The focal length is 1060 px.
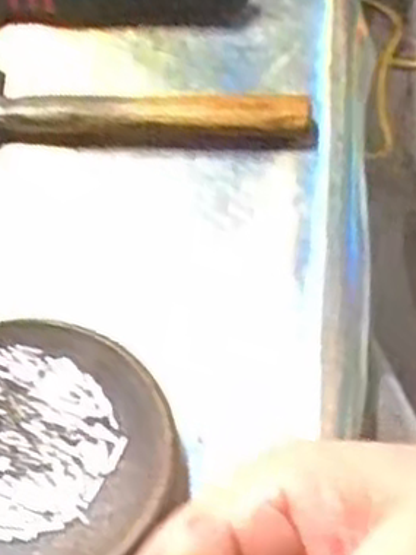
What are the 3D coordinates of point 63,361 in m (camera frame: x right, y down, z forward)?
(-0.054, 0.031, 0.393)

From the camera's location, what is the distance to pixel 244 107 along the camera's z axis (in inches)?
18.03

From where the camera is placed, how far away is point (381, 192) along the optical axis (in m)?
1.130

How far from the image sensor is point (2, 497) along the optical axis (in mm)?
366

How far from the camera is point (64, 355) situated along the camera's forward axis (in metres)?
0.394

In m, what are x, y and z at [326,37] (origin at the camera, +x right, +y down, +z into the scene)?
(0.053, -0.106, 0.494)

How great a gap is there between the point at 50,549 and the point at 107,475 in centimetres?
3.5

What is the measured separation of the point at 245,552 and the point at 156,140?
0.865 ft

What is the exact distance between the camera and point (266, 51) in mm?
497

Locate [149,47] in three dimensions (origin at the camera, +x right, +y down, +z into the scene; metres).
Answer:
(-0.027, -0.104, 0.504)

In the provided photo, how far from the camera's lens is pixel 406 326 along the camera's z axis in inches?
40.64

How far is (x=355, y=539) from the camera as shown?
22.8 cm

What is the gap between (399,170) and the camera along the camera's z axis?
3.770 ft

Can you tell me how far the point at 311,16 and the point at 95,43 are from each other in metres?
0.099

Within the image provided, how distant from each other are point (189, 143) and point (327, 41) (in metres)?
0.083

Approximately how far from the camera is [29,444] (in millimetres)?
378
